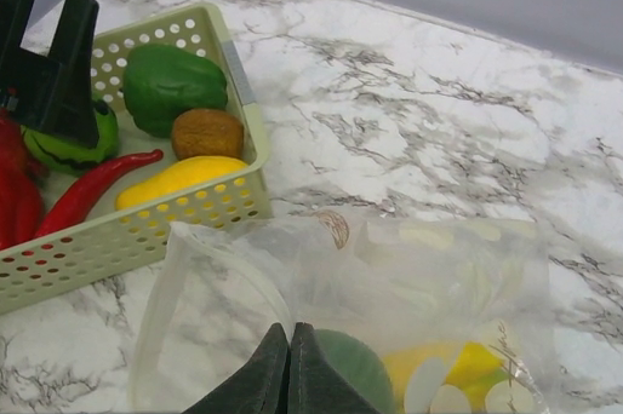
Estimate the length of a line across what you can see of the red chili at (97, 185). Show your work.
True size ≈ 11.9 cm
Endpoints: (34, 236), (138, 153)
Size in the image = sqrt((138 - 34)^2 + (236 - 153)^2) = 133 px
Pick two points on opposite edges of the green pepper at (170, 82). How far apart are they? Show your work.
True size ≈ 8.7 cm
Endpoints: (126, 105), (211, 62)
Size in the image = sqrt((211 - 126)^2 + (105 - 62)^2) = 95 px
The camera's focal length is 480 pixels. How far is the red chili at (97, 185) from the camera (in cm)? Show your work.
Depth = focal length * true size / size in the image = 480 * 11.9 / 133 = 42.9 cm
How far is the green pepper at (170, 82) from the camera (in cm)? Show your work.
Depth = focal length * true size / size in the image = 480 * 8.7 / 95 = 44.0 cm
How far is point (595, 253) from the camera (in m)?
0.368
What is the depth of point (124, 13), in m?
0.574
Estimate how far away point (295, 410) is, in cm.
8.3
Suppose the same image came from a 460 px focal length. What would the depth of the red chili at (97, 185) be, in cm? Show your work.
Depth = focal length * true size / size in the image = 460 * 11.9 / 133 = 41.2 cm
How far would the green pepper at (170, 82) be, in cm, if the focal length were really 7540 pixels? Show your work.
Depth = focal length * true size / size in the image = 7540 * 8.7 / 95 = 690.5 cm
